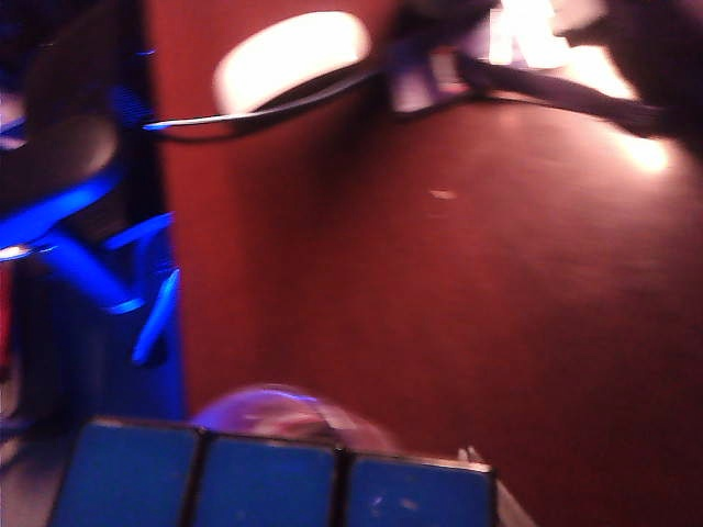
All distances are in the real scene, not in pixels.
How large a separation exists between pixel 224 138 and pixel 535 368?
10.57 inches

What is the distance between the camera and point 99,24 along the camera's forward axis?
99.6 centimetres

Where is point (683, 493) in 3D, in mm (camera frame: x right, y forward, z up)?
(139, 212, -99)

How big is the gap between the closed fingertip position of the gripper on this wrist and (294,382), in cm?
19.6

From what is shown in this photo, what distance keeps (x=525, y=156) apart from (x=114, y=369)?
126.6 cm

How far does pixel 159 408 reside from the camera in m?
1.206

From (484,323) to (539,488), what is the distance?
81 millimetres

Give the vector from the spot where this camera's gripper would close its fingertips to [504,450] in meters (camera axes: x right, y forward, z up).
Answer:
(0.079, 0.145, -0.053)

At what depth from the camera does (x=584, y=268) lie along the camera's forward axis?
26.0cm

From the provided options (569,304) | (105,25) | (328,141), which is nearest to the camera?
(569,304)

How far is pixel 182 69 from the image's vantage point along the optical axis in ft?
1.366

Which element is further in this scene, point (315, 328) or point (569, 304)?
point (315, 328)

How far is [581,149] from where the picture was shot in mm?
285

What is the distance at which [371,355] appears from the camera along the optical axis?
279 millimetres

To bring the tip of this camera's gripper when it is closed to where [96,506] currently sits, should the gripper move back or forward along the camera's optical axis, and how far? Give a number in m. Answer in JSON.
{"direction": "back", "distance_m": 0.019}

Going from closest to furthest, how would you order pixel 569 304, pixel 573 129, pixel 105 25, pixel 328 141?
1. pixel 569 304
2. pixel 573 129
3. pixel 328 141
4. pixel 105 25

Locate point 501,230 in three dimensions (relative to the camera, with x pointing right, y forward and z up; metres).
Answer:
(0.081, 0.282, 0.018)

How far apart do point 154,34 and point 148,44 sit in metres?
0.011

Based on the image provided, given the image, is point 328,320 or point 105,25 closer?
point 328,320

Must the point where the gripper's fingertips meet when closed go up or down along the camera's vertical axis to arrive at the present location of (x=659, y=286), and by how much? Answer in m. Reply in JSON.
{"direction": "up", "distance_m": 0.025}

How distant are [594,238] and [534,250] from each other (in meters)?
0.031

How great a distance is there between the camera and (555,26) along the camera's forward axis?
0.311m

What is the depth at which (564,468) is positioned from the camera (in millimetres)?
230

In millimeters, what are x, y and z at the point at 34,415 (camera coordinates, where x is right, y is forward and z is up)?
(-783, 1213, -372)

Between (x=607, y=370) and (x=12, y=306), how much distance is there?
4.588ft

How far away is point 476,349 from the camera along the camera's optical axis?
26.3 centimetres
